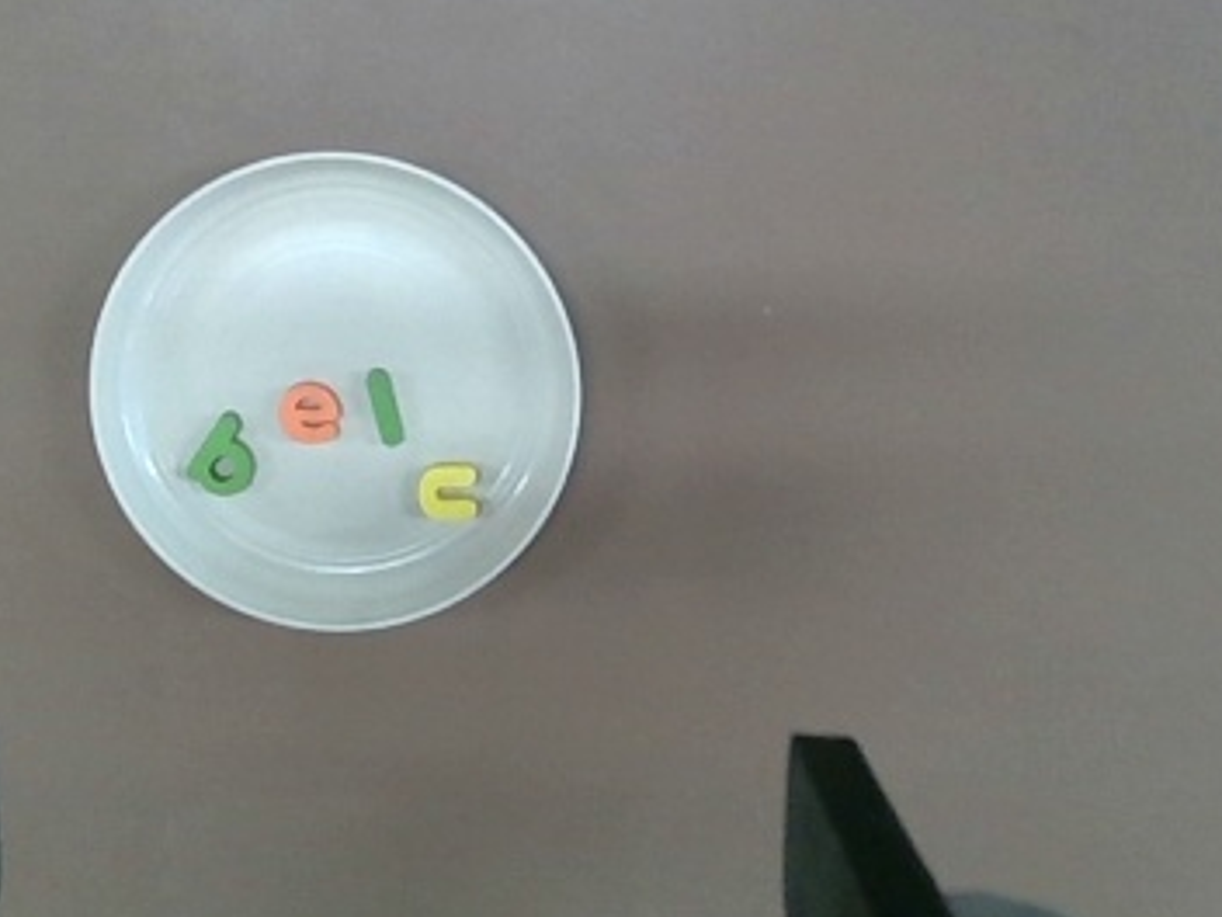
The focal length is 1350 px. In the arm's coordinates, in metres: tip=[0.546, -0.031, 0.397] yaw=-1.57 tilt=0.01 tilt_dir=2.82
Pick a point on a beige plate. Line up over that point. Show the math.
Beige plate: pixel (338, 244)
Going straight down, the gripper lands at: (458, 298)
Error right in the picture ~ -0.050 m
Error up in the picture ~ 0.024 m
Picture right, in the arm's axes = (cos(yaw), sin(yaw)) = (cos(-1.57), sin(-1.57)) = (0.001, -1.000)
Picture up, in the arm's axes = (-sin(yaw), cos(yaw)) = (1.000, 0.001)
Move = error right * picture right + error up * picture up = -0.050 * (0.001, -1.000) + 0.024 * (1.000, 0.001) = (0.024, 0.050) m
Target = tip + move = (0.546, -0.031) + (0.024, 0.050) = (0.570, 0.019) m
Distance to move = sqrt(0.024**2 + 0.050**2) = 0.055 m
Lined up already (within 0.02 m)? 0.055 >= 0.02, so no
